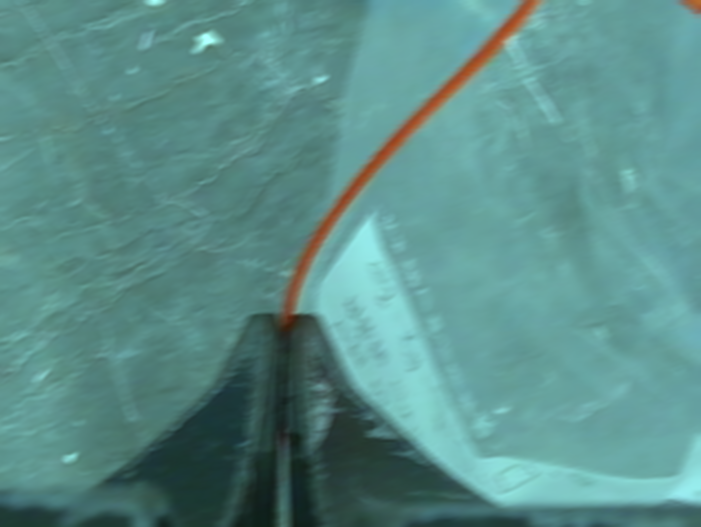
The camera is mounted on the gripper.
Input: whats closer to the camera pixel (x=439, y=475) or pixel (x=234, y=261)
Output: pixel (x=439, y=475)
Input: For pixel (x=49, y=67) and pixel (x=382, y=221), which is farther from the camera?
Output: pixel (x=382, y=221)
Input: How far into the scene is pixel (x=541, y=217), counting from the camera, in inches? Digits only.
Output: 14.5
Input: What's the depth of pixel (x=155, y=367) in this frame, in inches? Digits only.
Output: 11.2
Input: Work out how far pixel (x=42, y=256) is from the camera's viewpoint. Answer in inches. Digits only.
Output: 10.8
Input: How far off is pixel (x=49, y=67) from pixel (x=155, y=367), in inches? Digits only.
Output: 4.3
